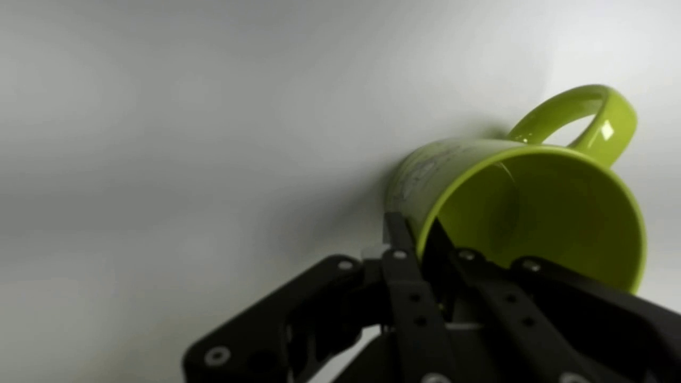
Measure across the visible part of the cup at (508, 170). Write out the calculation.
True size: about 9.9 cm
Opposite edges: (408, 155), (629, 190)
Size in the image = sqrt((629 - 408)^2 + (190 - 155)^2) = 224 px
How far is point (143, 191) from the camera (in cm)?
22.9
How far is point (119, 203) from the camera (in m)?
0.23
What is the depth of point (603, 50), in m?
0.22
